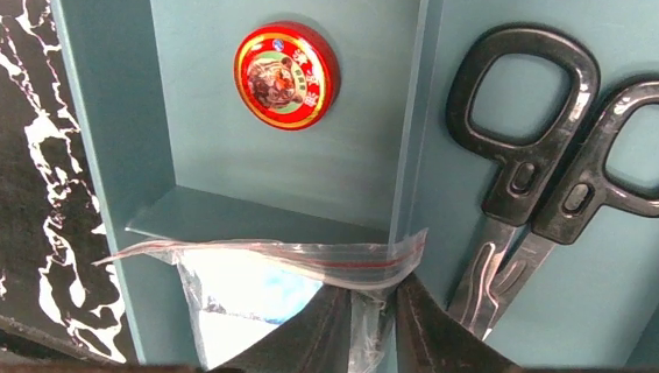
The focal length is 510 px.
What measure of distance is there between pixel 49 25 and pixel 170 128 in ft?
0.14

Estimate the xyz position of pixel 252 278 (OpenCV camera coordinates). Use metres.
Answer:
(-0.022, 0.026, 0.147)

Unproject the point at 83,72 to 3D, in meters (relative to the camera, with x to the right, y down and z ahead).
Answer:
(-0.057, -0.026, 0.124)

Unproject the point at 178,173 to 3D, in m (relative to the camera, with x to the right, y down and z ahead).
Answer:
(-0.046, -0.004, 0.160)

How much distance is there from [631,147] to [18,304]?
0.24m

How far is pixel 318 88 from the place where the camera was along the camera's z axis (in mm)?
124

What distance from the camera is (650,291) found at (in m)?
0.13

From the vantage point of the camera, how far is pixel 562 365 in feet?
0.49

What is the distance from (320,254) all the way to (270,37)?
54 millimetres

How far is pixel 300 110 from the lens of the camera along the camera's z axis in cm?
12.9

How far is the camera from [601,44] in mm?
105

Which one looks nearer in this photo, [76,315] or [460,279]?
[460,279]

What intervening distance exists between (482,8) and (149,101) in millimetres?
90

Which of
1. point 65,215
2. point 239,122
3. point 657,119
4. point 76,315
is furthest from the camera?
point 76,315

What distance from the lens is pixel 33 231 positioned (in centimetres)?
19.9

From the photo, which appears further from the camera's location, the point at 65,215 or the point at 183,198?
the point at 65,215

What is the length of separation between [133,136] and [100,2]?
0.114ft

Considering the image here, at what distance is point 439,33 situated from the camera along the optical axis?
115 millimetres

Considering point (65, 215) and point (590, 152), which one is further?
point (65, 215)

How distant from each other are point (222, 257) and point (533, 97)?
9.3 cm

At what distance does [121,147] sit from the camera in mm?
140

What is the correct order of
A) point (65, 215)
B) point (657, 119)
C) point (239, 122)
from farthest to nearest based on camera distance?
point (65, 215) → point (239, 122) → point (657, 119)

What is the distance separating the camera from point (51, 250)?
0.20 metres
